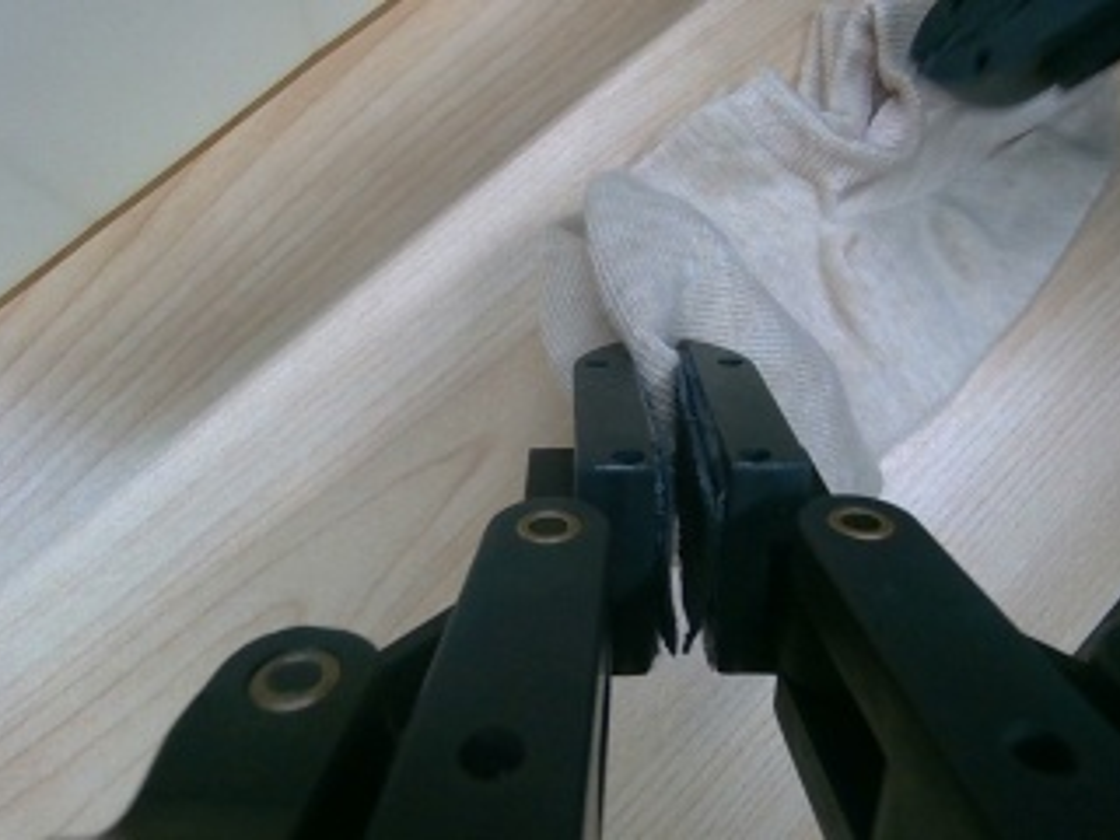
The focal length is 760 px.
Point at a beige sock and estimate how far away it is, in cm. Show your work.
Position in the image: (855, 229)
Edge pixels: (695, 115), (981, 351)
Size in pixels = √((981 − 695)² + (351 − 115)²) = 371 px
True size ≈ 8.5 cm
Distance = focal length × true size ÷ size in pixels = 760 × 8.5 ÷ 371 = 17.4 cm
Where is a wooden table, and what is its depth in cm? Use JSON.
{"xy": [215, 435], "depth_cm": 15.4}
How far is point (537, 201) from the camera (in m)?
0.17
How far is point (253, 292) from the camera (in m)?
0.16
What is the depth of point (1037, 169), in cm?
17.9
